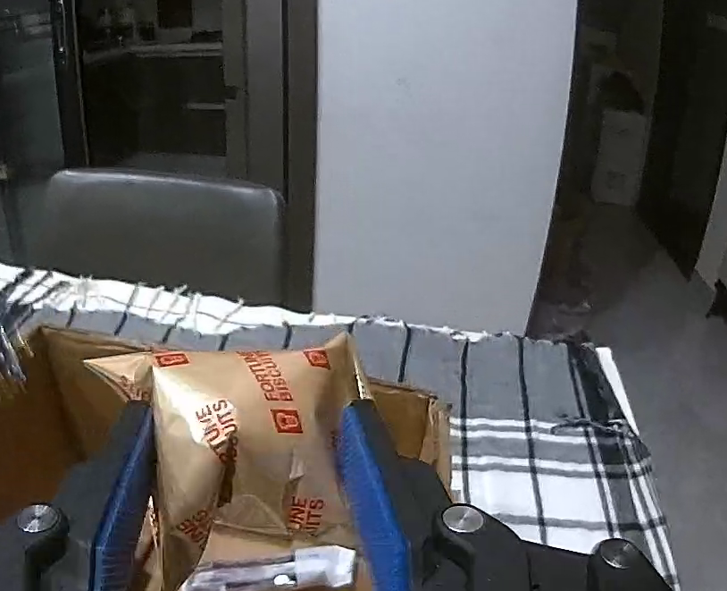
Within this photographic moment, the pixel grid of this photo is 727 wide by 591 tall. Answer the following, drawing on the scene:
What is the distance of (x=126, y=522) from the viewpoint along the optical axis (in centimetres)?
8.0

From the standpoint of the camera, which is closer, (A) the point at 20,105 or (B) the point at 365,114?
(B) the point at 365,114

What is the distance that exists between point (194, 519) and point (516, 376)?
46.4cm

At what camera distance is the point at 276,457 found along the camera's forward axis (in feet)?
0.347

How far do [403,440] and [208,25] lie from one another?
3.603m

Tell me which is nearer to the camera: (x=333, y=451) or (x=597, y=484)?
(x=333, y=451)

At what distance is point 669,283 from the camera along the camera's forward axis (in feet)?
7.670

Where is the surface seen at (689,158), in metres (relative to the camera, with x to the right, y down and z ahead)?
(1.743, -0.660, 2.456)

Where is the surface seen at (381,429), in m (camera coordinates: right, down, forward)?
(0.004, 0.028, 0.112)

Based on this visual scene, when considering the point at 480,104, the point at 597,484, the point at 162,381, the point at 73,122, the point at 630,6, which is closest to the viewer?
the point at 162,381

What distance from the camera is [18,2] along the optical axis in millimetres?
1239

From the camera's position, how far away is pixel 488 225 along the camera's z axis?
1.332 metres

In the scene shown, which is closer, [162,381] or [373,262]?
[162,381]

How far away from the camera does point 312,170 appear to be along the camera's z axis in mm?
1318

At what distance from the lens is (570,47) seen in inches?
43.22

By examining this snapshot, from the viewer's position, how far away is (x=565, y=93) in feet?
3.774

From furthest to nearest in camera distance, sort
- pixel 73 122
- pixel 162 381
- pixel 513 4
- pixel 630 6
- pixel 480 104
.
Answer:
pixel 630 6 → pixel 73 122 → pixel 480 104 → pixel 513 4 → pixel 162 381

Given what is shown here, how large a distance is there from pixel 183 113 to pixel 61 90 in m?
1.959

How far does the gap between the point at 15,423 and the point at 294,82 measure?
1.117 m

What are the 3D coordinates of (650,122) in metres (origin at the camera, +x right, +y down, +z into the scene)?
(1.794, -0.991, 2.913)

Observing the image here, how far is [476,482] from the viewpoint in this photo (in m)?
0.407

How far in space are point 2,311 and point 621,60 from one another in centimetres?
343.9

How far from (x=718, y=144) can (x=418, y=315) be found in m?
1.846
